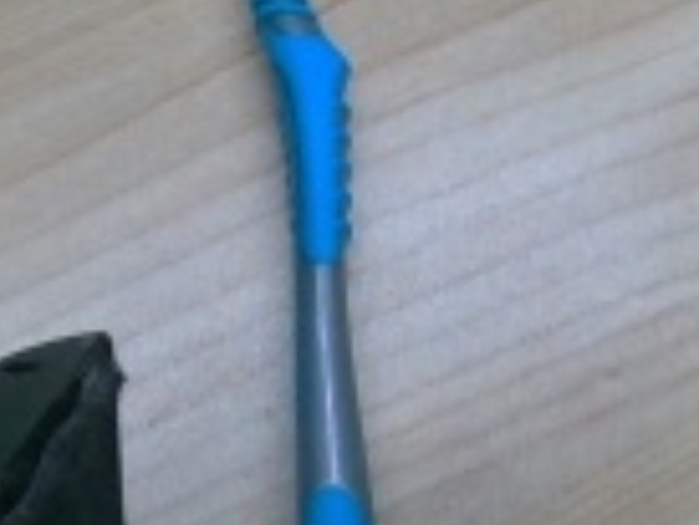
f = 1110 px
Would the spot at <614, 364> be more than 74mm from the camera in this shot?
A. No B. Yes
B. Yes
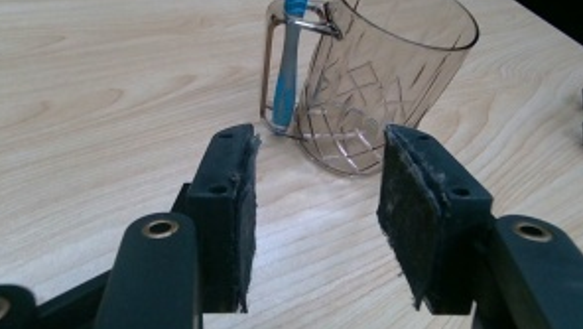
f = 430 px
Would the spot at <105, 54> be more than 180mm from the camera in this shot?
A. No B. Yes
B. Yes
